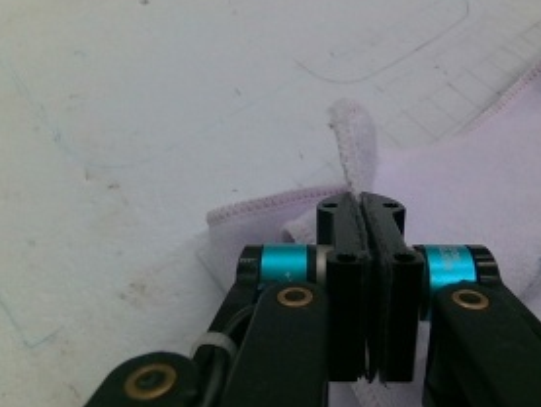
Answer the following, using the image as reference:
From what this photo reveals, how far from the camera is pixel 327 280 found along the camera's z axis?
83 millimetres

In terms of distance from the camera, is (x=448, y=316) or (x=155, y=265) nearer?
(x=448, y=316)

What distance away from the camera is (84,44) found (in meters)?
0.264

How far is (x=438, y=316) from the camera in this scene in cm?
6.9

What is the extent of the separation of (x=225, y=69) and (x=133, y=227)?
0.110m

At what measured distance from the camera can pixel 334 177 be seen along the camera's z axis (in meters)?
0.211

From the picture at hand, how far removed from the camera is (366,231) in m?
0.100

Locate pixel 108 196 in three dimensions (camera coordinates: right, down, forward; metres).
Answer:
(-0.075, -0.003, 0.207)

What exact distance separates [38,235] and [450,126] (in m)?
0.212

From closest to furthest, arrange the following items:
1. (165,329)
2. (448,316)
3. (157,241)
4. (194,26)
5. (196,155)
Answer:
(448,316) < (165,329) < (157,241) < (196,155) < (194,26)

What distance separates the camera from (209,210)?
20.2 cm

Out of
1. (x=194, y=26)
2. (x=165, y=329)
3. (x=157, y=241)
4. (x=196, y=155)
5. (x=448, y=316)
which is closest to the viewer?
(x=448, y=316)

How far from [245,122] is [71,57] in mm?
111

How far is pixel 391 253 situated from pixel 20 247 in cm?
17.3

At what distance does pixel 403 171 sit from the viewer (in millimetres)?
200

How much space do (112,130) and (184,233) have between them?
0.243 feet

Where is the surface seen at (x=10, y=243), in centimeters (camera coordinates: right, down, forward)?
(-11.1, 1.7, 19.5)

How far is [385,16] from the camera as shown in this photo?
0.916ft

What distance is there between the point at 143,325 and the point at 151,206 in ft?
0.184

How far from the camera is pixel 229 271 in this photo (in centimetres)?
18.6

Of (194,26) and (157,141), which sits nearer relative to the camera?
(157,141)

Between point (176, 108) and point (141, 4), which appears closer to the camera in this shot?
point (176, 108)

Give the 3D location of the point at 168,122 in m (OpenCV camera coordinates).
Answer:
(-0.053, -0.043, 0.231)
